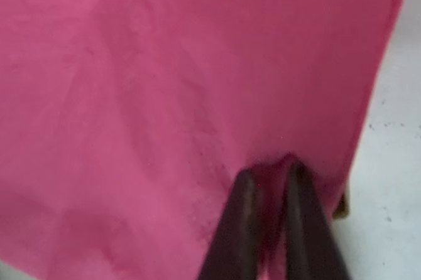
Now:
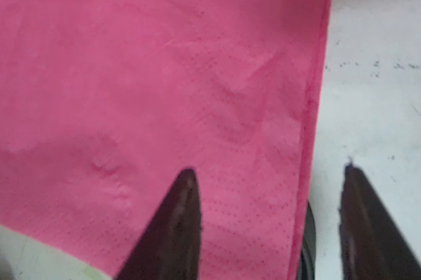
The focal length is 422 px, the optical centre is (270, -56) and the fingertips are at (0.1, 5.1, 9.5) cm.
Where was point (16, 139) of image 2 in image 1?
[58, 195]
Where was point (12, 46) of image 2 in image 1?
[65, 94]
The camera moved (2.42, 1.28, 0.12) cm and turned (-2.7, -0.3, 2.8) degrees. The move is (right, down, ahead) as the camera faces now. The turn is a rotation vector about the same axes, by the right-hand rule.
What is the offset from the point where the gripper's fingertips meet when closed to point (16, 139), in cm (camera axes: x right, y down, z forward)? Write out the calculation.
In image 1: (58, 195)
Lens distortion: small
With the camera's turn undone = (58, 195) rotated by (2.7, 0.3, -2.8) degrees = (78, 178)
Parallax in x = 78 - 16 = 62 px
Pixels from centre = 78 - 270 = -192 px
Depth = (focal length * move right - pixels from centre * move ahead) / parallax = (422 * 2.42 - (-192) * 0.12) / 62 = (1021.24 - (-23.04)) / 62 = 1044.28 / 62 = 16.8 cm
Right of the camera ~ -10.1 cm
Down from the camera ~ 7.2 cm
From the fingertips = (right, down, depth) - fingertips = (-10.1, 7.2, 16.8) - (0.1, 5.1, 9.5) = (-10.2, 2.1, 7.3) cm
Between the fingers? no
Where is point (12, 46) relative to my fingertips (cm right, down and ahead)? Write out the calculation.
In image 1: (65, 94)
Lens distortion: small
With the camera's turn undone = (65, 94) rotated by (2.7, 0.3, -2.8) degrees = (78, 81)
Parallax in x = 78 - 12 = 66 px
Pixels from centre = 78 - 270 = -192 px
Depth = (focal length * move right - pixels from centre * move ahead) / parallax = (422 * 2.42 - (-192) * 0.12) / 66 = (1021.24 - (-23.04)) / 66 = 1044.28 / 66 = 15.8 cm
Right of the camera ~ -9.6 cm
Down from the camera ~ 3.5 cm
From the fingertips = (right, down, depth) - fingertips = (-9.6, 3.5, 15.8) - (0.1, 5.1, 9.5) = (-9.7, -1.6, 6.3) cm
Between the fingers? no
